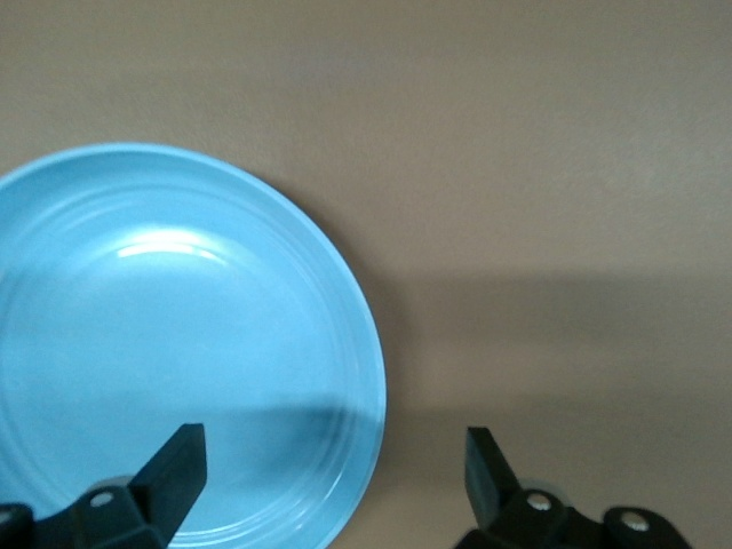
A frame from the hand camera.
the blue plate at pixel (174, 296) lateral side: left
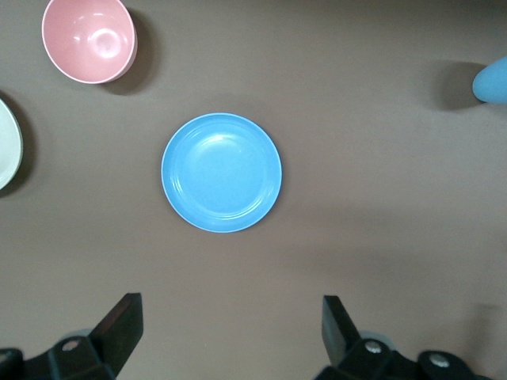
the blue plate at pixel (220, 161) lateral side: left
